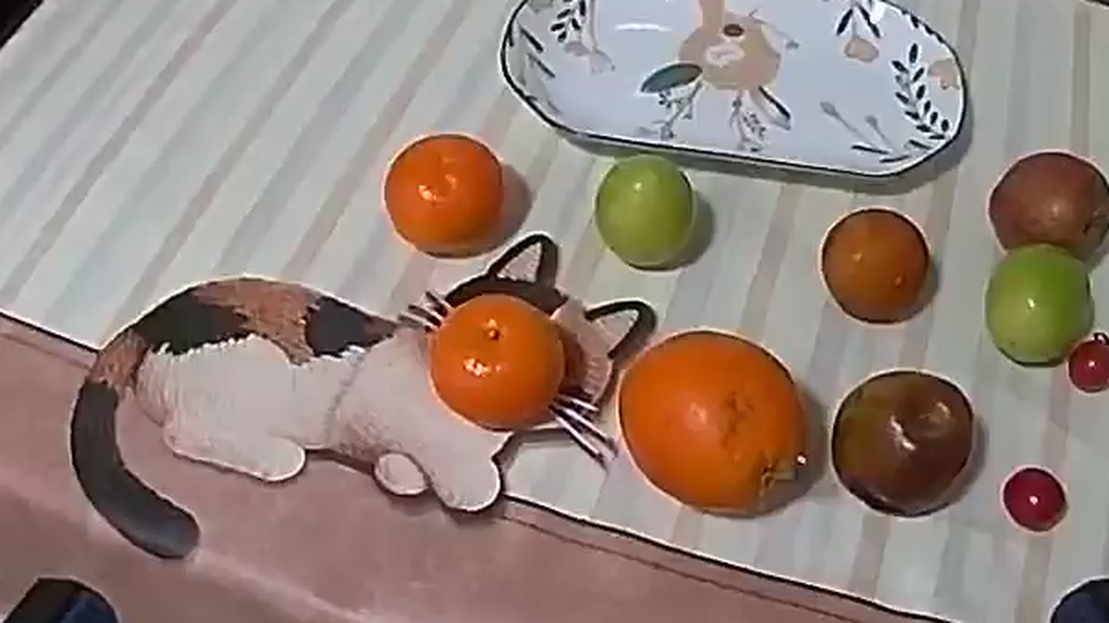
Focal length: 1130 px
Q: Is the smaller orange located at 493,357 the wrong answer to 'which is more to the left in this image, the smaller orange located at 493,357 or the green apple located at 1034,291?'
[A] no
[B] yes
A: A
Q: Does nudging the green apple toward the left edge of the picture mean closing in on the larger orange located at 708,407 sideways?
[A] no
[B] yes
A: B
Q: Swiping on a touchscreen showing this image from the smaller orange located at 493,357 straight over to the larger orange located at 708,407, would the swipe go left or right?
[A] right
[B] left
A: A
